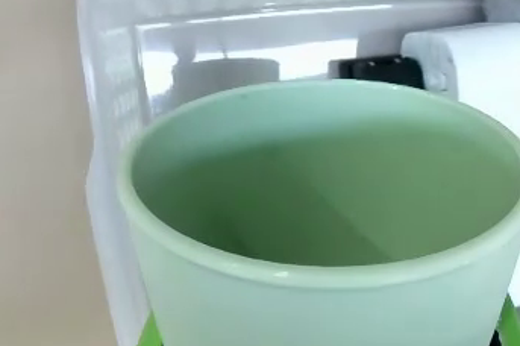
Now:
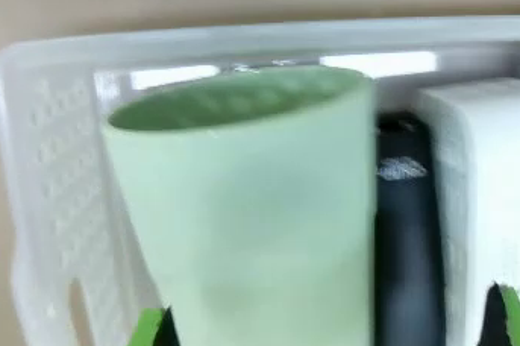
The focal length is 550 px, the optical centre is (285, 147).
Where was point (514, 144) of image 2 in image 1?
[483, 69]
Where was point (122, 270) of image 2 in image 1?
hidden
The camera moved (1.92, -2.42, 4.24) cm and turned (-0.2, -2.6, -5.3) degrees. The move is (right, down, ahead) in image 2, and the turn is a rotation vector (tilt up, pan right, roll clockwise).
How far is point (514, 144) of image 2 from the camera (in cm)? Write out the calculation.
Match in image 1: (483, 69)
Lens distortion: too large to triangulate
Estimated depth ≈ 17.3 cm
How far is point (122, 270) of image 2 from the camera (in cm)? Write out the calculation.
Match in image 1: hidden, so can't triangulate
Estimated depth ≈ 24.0 cm
